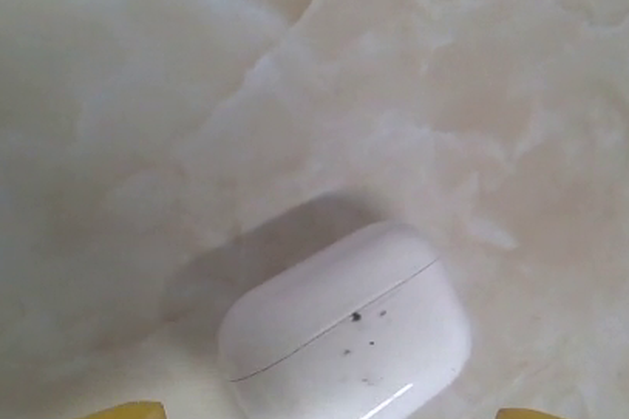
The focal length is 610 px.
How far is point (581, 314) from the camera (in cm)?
18.8
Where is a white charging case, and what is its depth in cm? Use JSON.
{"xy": [348, 340], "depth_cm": 13.6}
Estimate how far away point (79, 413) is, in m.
0.132
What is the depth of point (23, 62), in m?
0.139
